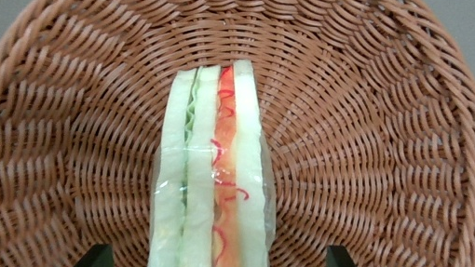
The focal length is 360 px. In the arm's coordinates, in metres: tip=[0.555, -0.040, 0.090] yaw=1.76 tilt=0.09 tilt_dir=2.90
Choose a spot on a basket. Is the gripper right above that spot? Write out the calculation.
Basket: at (376, 94)
Spot straight below the gripper: (222, 251)
Gap right in the picture ≈ 0.099 m
Gap up in the picture ≈ 0.073 m
Picture right, in the arm's axes = (cos(yaw), sin(yaw)) = (cos(1.76), sin(1.76)) = (-0.188, 0.982)
Picture up, in the arm's axes = (-sin(yaw), cos(yaw)) = (-0.982, -0.188)
Move = gap right × picture right + gap up × picture up = 0.099 × (-0.188, 0.982) + 0.073 × (-0.982, -0.188) = (-0.090, 0.083) m
Target = tip + move = (0.555, -0.040) + (-0.090, 0.083) = (0.465, 0.043) m
Length of the move = √((-0.090)² + 0.083²) = 0.122 m
Lined up (within 0.02 m)? 0.122 ≥ 0.02, so no
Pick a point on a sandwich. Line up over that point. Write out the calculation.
Sandwich: at (214, 215)
Spot straight below the gripper: (222, 251)
Gap right in the picture ≈ -0.003 m
Gap up in the picture ≈ 0.023 m
Picture right, in the arm's axes = (cos(yaw), sin(yaw)) = (cos(1.76), sin(1.76)) = (-0.188, 0.982)
Picture up, in the arm's axes = (-sin(yaw), cos(yaw)) = (-0.982, -0.188)
Move = gap right × picture right + gap up × picture up = -0.003 × (-0.188, 0.982) + 0.023 × (-0.982, -0.188) = (-0.022, -0.007) m
Target = tip + move = (0.555, -0.040) + (-0.022, -0.007) = (0.533, -0.047) m
Length of the move = √((-0.022)² + (-0.007)²) = 0.023 m
Lined up before the move (within 0.02 m)? 0.023 ≥ 0.02, so no
